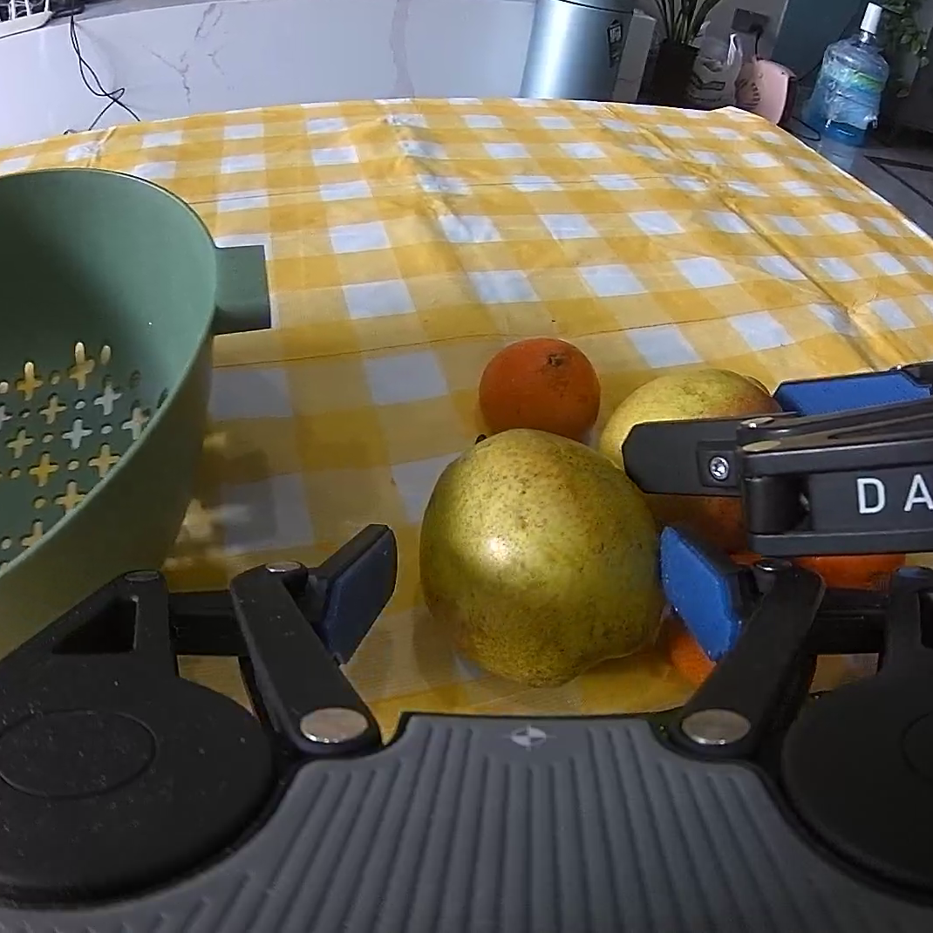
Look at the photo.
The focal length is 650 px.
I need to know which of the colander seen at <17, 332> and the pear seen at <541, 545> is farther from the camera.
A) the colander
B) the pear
A
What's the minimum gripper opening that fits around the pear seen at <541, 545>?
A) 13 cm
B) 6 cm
B
